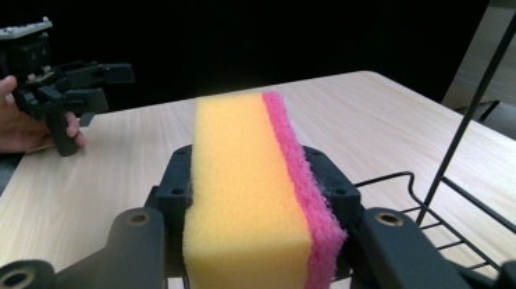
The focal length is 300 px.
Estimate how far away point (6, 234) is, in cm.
29.2
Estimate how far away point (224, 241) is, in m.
0.054
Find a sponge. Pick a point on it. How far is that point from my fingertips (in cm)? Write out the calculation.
Where the fingertips would meet: at (244, 174), depth ≈ 11.2 cm
Sponge: at (264, 236), depth ≈ 5.4 cm
Ahead = object depth − fingertip depth = 5.4 − 11.2 = -5.8 cm
Right of the fingertips ≈ -0.1 cm
Down from the fingertips ≈ 0.7 cm
Straight-line distance = √(ahead² + right² + down²) = √((-5.8)² + (-0.1)² + 0.7²) = 5.8 cm
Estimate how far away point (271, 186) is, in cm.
6.2
